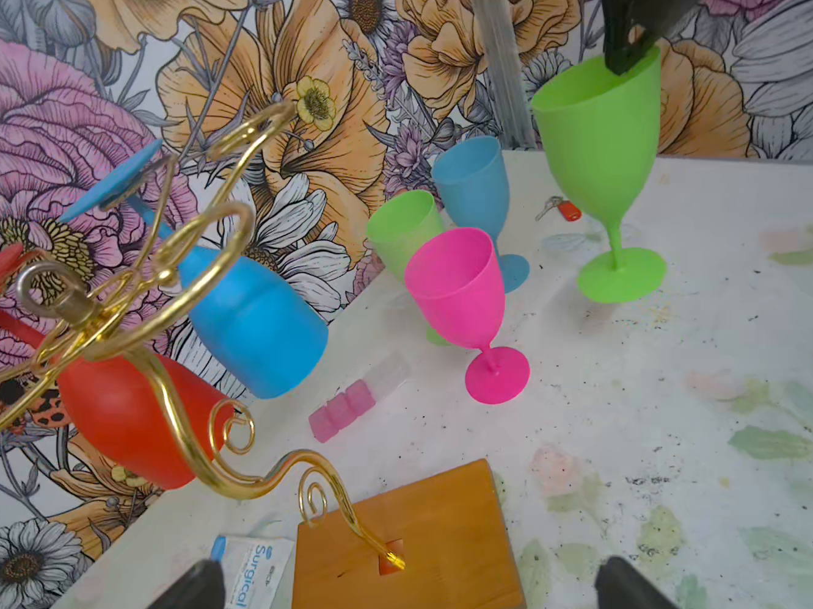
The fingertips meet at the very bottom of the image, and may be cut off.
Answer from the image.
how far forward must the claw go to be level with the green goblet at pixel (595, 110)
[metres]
Projected onto the approach axis, the distance from the fingertips to the green goblet at pixel (595, 110) comes to 0.248 m.
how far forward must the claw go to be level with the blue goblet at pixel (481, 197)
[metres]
Projected onto the approach axis, the distance from the fingertips to the blue goblet at pixel (481, 197) comes to 0.416 m.
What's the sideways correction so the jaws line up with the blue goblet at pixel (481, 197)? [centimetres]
Measured left/right from the fingertips, the blue goblet at pixel (481, 197) sits 7.5 cm right.
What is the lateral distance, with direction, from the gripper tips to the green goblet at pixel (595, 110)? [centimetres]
With respect to the gripper tips, the lateral displacement of the green goblet at pixel (595, 110) is 12.0 cm right.
